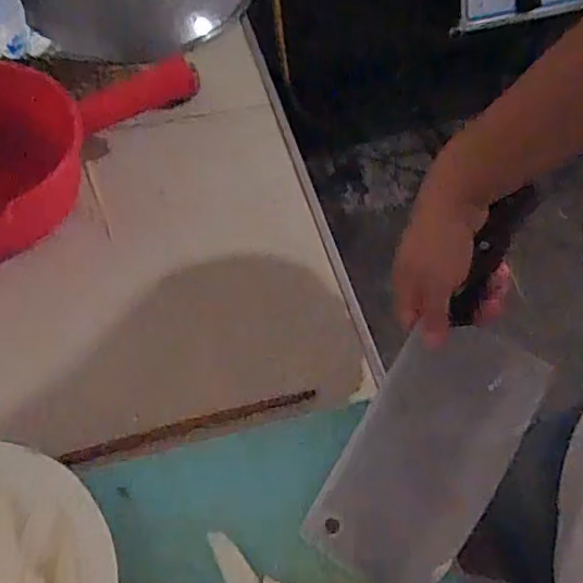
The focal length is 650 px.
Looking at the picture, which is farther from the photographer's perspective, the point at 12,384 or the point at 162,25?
the point at 162,25

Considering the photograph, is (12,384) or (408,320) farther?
(12,384)

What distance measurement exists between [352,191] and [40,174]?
102.8 cm

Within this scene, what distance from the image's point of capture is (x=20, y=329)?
1.844ft

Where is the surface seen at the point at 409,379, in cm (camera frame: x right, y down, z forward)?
(8.3, 6.1, 46.0)

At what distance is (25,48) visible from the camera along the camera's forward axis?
2.174ft

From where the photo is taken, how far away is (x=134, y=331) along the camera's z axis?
579mm

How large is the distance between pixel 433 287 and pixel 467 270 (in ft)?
0.088

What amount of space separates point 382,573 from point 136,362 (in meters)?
0.270

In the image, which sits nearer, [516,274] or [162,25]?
[516,274]

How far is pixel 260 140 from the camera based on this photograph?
0.638 metres

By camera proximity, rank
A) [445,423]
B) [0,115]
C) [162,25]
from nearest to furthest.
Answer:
1. [445,423]
2. [0,115]
3. [162,25]

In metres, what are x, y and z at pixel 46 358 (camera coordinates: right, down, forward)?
(-0.212, 0.057, 0.567)

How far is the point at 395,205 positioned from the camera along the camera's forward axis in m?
1.554

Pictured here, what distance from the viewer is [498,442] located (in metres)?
0.450

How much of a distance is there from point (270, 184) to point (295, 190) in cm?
2.5

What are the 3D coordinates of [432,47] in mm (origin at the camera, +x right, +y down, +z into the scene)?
(330, -573, 1483)

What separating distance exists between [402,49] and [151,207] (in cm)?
103.7

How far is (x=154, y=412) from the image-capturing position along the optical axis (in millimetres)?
581

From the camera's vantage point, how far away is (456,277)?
460 mm

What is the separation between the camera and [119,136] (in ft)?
2.050

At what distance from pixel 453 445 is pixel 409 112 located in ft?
4.202

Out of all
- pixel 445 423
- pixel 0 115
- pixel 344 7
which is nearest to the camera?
pixel 445 423
